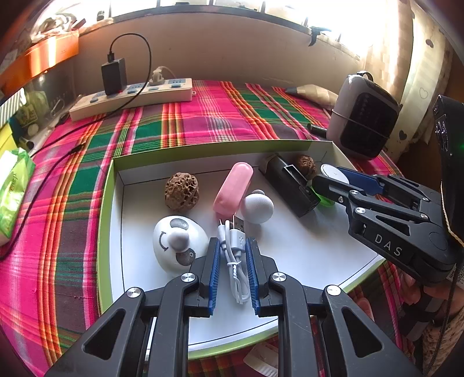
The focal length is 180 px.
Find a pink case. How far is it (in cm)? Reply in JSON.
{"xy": [234, 187], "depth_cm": 13.6}
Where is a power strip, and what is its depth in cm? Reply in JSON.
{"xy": [176, 89], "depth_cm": 25.6}
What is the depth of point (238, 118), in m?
0.258
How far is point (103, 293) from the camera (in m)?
0.067
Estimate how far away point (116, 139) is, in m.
0.194
